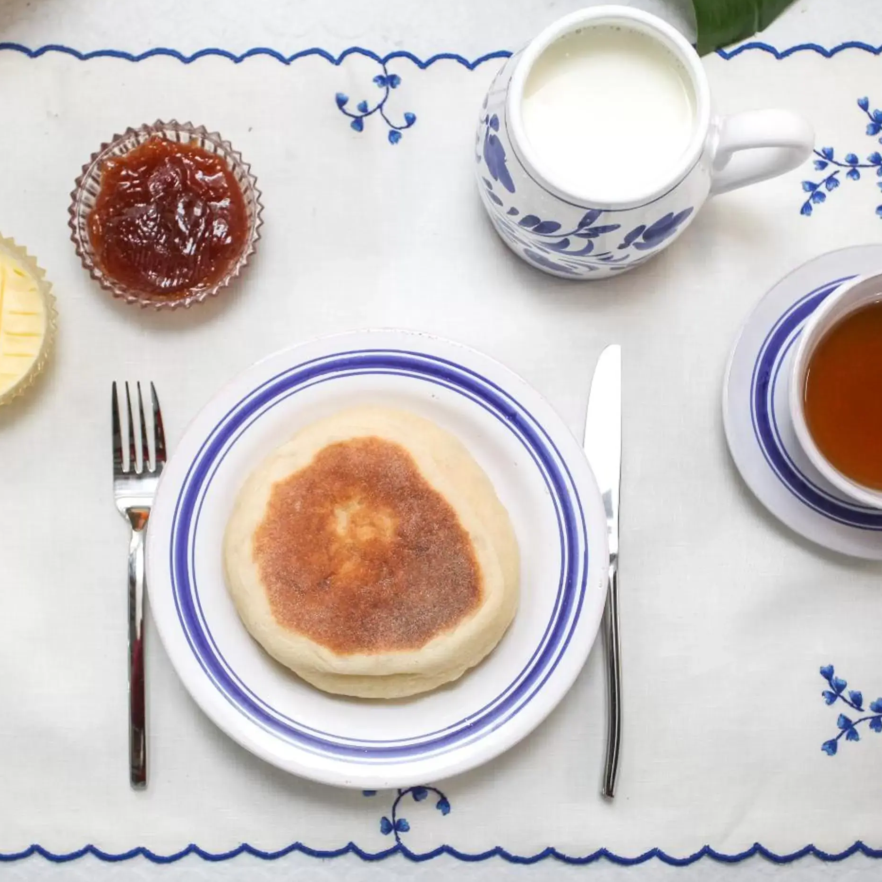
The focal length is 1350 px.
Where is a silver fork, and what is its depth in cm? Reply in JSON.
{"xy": [136, 513], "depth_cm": 58.6}
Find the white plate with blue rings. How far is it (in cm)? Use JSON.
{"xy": [521, 488], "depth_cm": 58.0}
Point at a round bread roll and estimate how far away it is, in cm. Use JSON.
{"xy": [371, 555], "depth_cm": 56.1}
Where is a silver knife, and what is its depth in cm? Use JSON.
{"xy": [612, 501], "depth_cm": 58.9}
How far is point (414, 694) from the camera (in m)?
0.572
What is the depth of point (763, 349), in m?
0.585
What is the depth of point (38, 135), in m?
0.608
